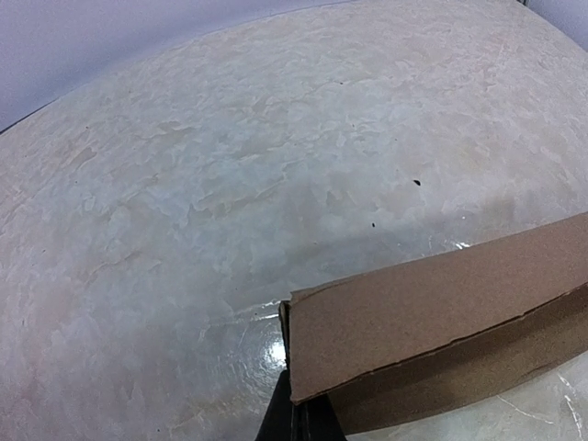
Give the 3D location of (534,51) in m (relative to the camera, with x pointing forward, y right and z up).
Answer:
(0.332, 0.344, 0.243)

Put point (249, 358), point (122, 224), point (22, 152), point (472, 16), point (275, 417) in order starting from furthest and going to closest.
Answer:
1. point (472, 16)
2. point (22, 152)
3. point (122, 224)
4. point (249, 358)
5. point (275, 417)

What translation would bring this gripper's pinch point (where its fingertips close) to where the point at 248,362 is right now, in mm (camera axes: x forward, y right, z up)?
(93, -30, -37)

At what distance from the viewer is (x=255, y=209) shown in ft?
0.802

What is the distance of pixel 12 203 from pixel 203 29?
1.246 feet

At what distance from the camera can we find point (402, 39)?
35.3cm

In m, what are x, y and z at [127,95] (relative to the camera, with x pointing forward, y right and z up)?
(0.361, -0.217, 0.163)

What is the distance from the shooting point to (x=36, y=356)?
0.646 ft

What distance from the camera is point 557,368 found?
151mm

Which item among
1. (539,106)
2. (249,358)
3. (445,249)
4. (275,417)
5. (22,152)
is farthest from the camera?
(22,152)

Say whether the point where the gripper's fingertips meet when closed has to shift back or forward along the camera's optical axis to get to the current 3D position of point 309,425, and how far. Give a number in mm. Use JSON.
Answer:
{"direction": "back", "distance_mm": 31}

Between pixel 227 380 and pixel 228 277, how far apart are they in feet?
0.232

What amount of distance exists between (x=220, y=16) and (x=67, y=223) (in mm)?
383

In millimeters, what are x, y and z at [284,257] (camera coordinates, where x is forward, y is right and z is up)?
(221, -7, -25)

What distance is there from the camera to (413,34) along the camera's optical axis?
14.13 inches

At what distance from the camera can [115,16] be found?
0.371 m

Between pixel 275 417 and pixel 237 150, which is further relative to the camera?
pixel 237 150

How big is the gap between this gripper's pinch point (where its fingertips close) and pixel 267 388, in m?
0.099

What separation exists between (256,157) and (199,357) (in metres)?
0.166

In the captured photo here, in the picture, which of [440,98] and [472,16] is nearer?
[440,98]

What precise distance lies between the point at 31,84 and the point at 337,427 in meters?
0.634

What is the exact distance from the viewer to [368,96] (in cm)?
29.8

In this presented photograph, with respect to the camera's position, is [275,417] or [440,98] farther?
[440,98]

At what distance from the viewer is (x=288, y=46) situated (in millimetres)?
364

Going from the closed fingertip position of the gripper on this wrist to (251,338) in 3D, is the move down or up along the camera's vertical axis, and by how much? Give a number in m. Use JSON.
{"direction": "down", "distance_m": 0.023}

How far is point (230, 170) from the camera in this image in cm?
26.8

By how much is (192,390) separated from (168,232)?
0.399 feet
